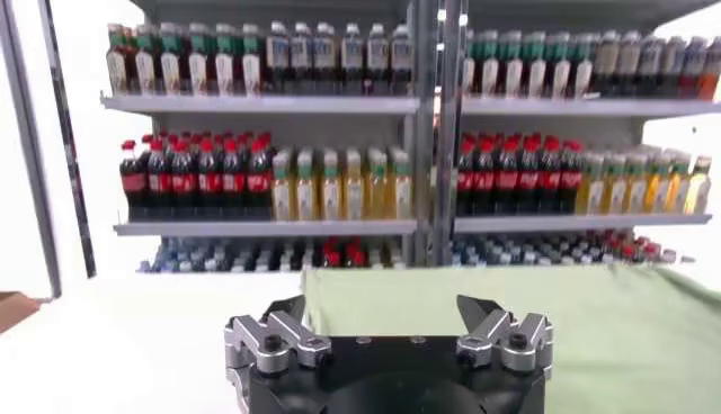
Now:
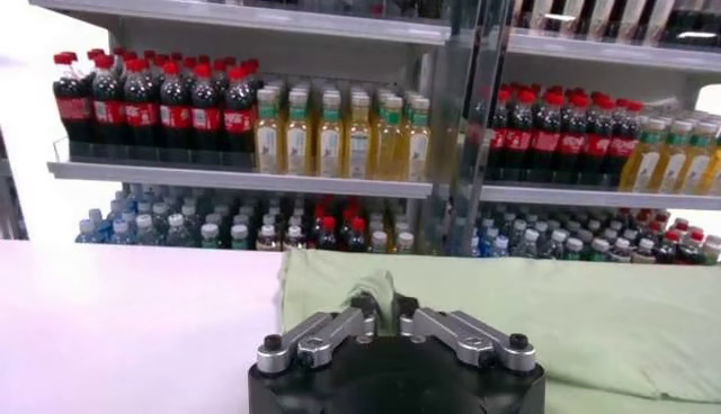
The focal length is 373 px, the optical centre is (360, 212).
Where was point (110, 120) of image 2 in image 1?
[161, 189]
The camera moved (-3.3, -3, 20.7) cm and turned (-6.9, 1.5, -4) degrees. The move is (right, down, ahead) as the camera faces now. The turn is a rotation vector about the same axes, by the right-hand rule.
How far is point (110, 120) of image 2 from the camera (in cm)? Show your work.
Match in image 1: (161, 189)
Lens distortion: small
Corrected for the turn = (161, 189) rotated by (6.9, -1.5, 4) degrees = (148, 128)
Disparity in x = 148 - 110 = 38 px
Pixels from centre = 148 - 360 = -212 px
Depth = (focal length · move right - pixels from centre · move ahead) / disparity = (373 · (-3.3) - (-212) · 20.7) / 38 = (-1230.9 - (-4388.4)) / 38 = 3157.5 / 38 = 83.1 cm
